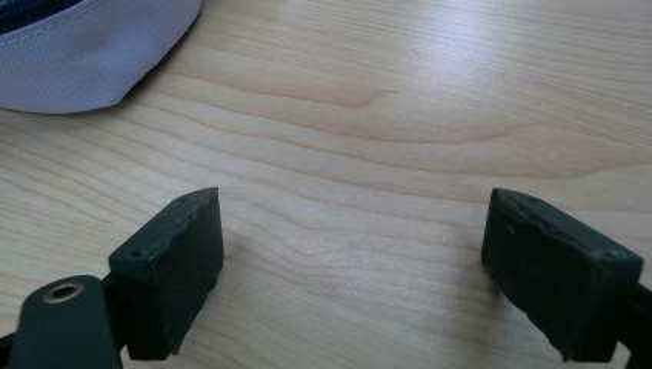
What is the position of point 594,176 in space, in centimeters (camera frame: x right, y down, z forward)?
(9.5, -0.3, 11.7)

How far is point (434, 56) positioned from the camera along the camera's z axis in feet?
0.480

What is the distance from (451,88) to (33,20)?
14.7cm

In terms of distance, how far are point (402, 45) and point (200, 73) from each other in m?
0.090

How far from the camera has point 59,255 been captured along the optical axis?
104 millimetres

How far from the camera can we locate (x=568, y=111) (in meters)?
0.131

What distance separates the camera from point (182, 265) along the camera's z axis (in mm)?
68

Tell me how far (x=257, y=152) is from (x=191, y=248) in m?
0.056

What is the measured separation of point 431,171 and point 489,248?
38 millimetres

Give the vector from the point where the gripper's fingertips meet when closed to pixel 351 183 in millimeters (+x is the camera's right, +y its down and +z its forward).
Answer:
(0, -7, 3)

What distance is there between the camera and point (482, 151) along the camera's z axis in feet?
0.400

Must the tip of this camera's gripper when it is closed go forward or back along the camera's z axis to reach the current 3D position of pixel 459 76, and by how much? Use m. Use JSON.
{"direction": "forward", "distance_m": 0.028}

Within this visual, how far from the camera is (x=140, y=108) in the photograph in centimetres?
13.3

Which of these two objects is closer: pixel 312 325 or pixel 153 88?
pixel 312 325

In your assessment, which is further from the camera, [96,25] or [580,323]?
[96,25]

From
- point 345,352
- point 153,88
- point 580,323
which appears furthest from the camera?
point 153,88

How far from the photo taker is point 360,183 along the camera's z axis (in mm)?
116

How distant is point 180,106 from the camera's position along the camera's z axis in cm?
13.3

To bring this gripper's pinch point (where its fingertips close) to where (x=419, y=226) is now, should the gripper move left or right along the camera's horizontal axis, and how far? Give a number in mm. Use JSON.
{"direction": "right", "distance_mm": 21}

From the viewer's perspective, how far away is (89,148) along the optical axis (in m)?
0.124

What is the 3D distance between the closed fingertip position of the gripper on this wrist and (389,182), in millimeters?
16

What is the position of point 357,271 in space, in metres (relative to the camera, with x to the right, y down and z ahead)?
(0.010, 0.026, 0.101)

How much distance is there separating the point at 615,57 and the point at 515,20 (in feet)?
0.146

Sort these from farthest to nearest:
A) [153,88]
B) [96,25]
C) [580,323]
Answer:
[153,88], [96,25], [580,323]

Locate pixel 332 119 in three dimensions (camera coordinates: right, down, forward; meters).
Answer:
(0.003, -0.025, 0.130)

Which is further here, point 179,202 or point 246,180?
point 246,180

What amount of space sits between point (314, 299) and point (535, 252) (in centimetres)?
5.8
